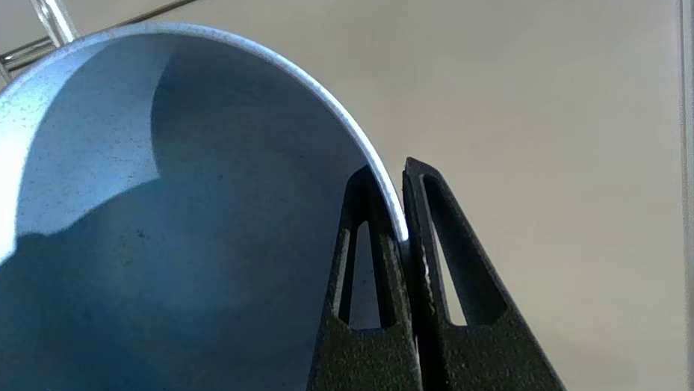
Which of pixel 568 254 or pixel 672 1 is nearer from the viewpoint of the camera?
pixel 672 1

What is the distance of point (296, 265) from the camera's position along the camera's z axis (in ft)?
0.54

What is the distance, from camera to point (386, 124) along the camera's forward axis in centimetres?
26.2

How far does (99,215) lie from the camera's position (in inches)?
6.61

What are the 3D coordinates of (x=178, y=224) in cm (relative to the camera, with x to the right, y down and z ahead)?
(-6.0, 1.0, 17.3)

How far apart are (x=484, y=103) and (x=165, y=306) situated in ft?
0.56

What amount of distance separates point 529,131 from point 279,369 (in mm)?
165

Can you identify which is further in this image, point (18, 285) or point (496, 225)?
point (496, 225)

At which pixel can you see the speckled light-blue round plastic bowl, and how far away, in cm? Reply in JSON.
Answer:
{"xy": [128, 254], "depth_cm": 17.2}

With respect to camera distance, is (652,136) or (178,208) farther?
(652,136)

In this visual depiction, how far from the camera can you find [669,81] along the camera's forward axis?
21.1cm

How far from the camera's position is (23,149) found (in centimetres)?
14.8

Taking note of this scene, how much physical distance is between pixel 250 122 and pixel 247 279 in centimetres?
5.5

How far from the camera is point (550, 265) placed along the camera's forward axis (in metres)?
0.27

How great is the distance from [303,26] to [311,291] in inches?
5.76

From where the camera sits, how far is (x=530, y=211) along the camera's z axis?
0.859 ft

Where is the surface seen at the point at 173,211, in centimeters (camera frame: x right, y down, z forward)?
(-6.1, 0.6, 17.2)

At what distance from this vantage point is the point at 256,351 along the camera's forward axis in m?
0.17
